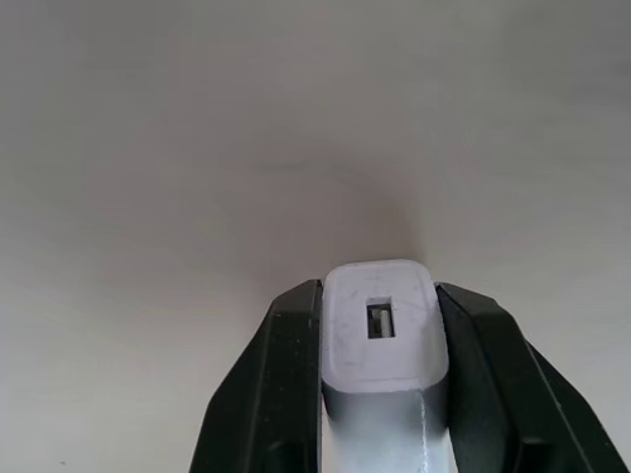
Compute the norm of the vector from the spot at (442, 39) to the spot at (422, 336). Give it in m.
approximately 0.050 meters
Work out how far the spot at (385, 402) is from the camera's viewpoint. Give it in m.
approximately 0.078 meters
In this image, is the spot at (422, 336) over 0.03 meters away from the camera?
yes
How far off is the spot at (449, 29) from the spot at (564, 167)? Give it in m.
approximately 0.035 meters
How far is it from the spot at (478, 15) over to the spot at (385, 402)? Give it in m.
approximately 0.065 meters
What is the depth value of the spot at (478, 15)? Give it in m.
approximately 0.083 meters
